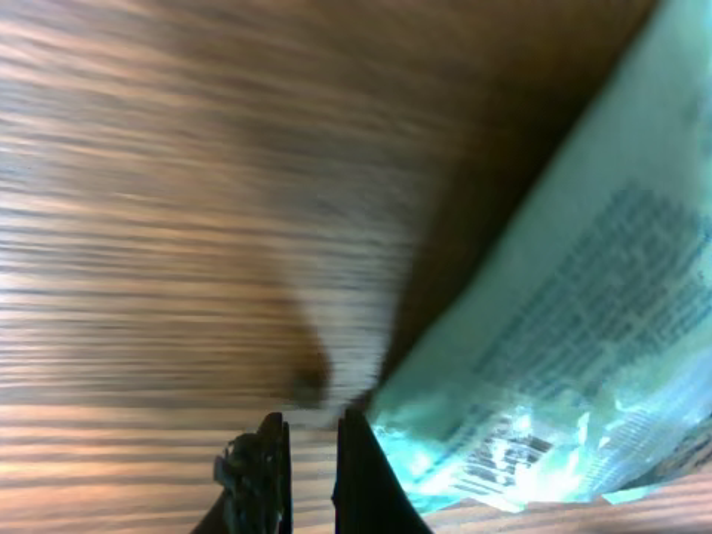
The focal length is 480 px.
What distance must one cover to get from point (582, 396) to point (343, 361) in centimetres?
4.6

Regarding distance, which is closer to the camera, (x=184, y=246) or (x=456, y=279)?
(x=184, y=246)

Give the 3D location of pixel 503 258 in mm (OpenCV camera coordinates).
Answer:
(26, -1, 87)

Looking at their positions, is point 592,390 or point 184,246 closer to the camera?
point 184,246

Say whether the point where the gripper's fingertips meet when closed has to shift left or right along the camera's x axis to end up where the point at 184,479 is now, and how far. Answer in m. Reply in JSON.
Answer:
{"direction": "left", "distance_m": 0.028}

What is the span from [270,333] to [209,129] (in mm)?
38

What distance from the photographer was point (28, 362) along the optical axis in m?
0.073

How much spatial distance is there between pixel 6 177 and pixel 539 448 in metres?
0.106

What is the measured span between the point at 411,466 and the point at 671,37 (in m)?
0.088

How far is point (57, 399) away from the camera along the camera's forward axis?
0.257 feet

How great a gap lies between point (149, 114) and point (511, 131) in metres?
0.055

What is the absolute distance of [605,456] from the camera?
10.4 centimetres

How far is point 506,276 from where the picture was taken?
0.086m

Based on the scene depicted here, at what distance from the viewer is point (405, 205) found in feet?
0.264

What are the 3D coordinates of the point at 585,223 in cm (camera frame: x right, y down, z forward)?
(3.6, -0.7, 7.9)

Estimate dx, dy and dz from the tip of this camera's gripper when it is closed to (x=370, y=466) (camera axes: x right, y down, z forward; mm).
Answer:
(10, -4, -23)

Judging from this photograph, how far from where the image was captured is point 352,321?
90 mm

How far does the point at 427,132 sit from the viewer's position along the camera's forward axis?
0.075 m

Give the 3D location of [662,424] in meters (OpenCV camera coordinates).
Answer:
(0.060, 0.031, 0.099)

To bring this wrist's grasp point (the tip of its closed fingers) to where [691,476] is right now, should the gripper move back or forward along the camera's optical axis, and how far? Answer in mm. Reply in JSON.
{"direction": "forward", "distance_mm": 91}

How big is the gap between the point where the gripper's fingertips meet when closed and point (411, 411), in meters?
0.020

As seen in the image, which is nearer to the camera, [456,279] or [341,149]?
[341,149]

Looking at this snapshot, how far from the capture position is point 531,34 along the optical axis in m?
0.072

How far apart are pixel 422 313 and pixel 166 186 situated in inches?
2.09

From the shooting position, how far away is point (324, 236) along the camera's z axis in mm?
78
